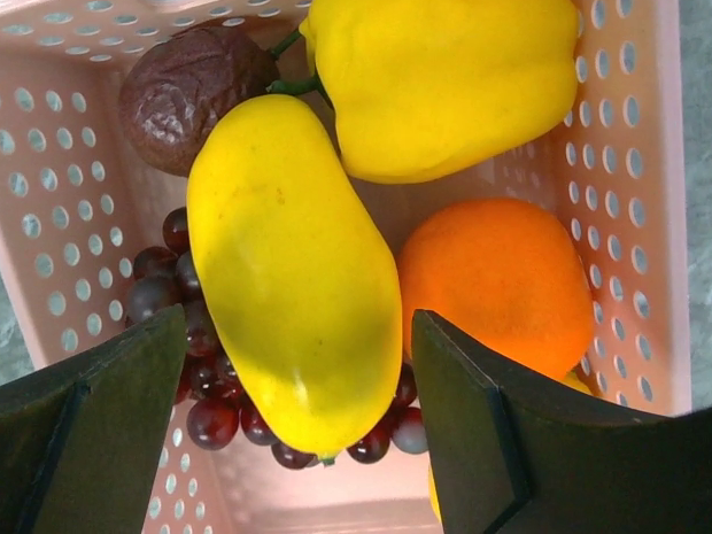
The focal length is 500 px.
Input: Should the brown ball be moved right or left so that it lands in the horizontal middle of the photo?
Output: right
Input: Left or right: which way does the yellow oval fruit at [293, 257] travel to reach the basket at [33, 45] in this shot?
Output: left
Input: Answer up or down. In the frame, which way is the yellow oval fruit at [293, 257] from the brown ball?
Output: down
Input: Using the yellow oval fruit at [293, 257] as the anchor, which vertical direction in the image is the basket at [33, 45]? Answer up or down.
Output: up
